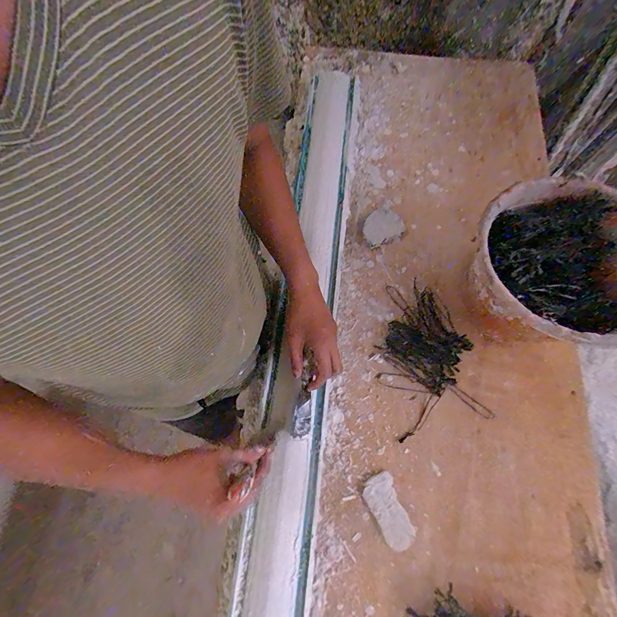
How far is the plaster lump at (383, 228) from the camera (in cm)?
69.5
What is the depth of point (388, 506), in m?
0.529
